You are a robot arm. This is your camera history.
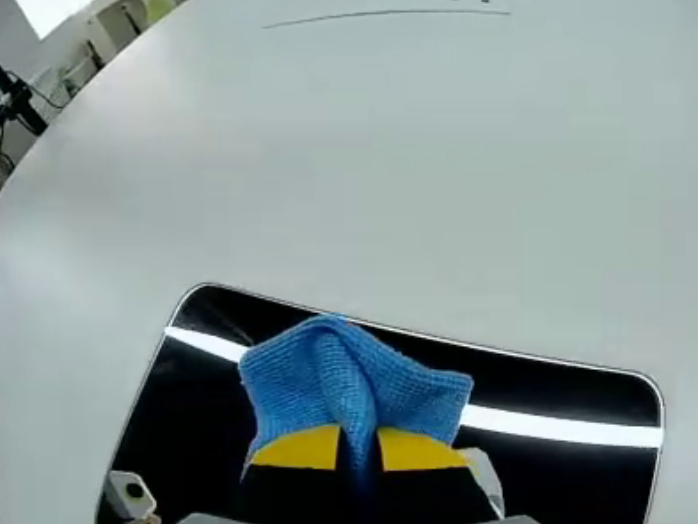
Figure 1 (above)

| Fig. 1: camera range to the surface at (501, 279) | 6 inches |
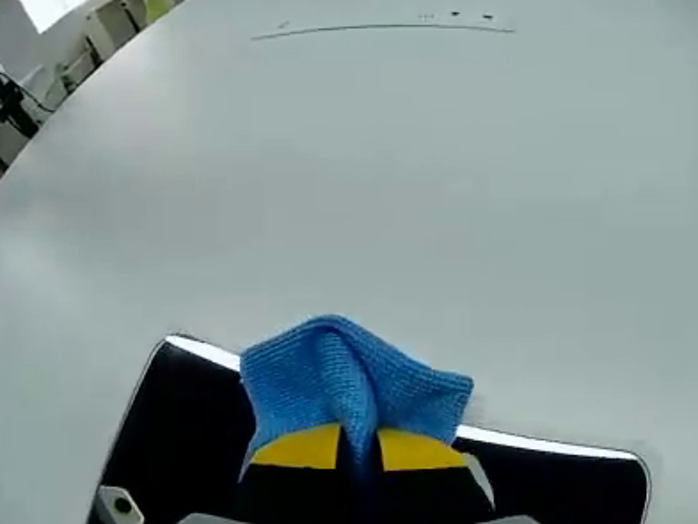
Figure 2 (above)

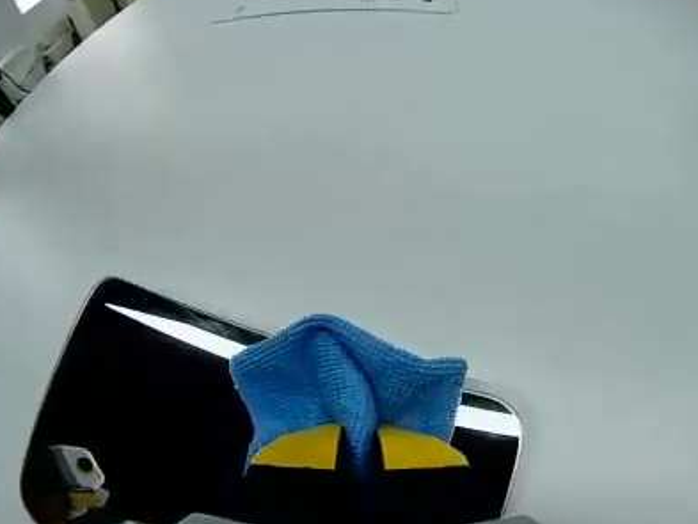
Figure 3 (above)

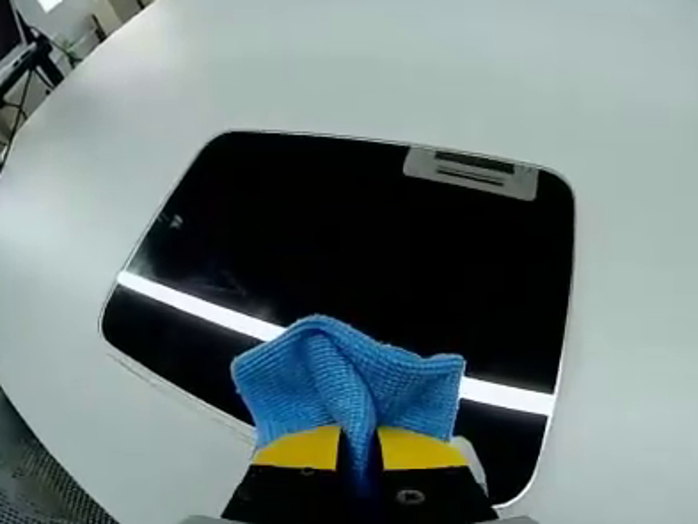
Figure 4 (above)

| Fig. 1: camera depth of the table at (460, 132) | 8 inches |
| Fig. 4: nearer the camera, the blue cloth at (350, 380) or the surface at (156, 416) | The blue cloth at (350, 380) |
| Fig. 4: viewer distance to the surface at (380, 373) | 4 inches |
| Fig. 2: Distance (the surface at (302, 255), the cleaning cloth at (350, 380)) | 4 inches |
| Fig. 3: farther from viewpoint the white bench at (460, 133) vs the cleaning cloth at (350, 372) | The white bench |
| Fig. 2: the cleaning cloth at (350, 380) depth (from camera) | 4 inches |
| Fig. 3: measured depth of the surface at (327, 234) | 7 inches |
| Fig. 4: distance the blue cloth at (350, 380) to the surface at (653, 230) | 7 inches |
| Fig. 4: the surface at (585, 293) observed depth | 5 inches |
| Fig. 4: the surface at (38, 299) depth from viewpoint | 8 inches |
